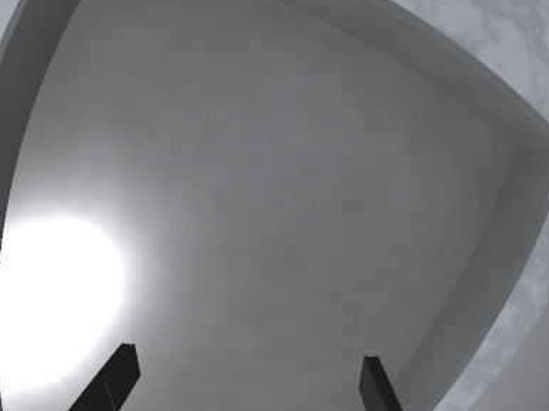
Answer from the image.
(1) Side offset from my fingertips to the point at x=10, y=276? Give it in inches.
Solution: 5.0 inches left
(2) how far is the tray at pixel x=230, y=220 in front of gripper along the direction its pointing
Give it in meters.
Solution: approximately 0.040 meters
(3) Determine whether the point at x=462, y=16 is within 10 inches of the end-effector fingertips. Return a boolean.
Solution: true
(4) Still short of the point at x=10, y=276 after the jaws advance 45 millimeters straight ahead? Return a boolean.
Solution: false
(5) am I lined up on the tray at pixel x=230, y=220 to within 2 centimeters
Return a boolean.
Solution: false
